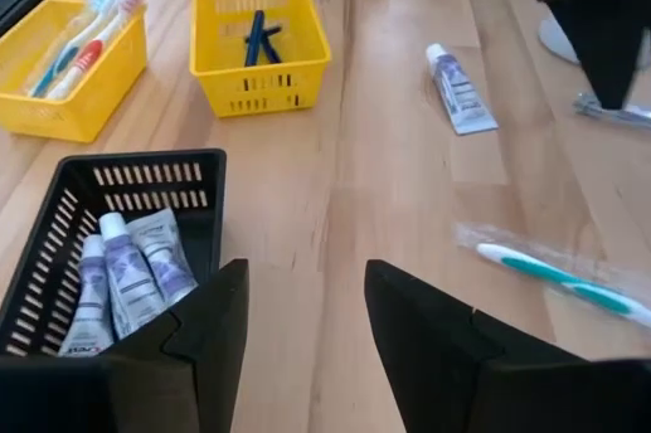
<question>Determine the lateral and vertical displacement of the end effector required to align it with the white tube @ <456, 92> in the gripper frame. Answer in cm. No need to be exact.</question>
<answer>It's 15 centimeters to the right and 3 centimeters up in the gripper's frame.</answer>
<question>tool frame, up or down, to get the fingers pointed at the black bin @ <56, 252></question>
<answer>For pointing at the black bin @ <56, 252>, the required vertical shift in the end effector's frame is down.</answer>
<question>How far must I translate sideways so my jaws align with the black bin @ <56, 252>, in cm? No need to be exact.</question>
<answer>It's 14 centimeters to the left.</answer>
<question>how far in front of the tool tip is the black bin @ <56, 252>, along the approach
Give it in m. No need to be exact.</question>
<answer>That'd be 0.13 meters.</answer>
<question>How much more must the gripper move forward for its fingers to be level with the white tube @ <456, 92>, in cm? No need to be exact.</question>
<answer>Still 27 centimeters.</answer>
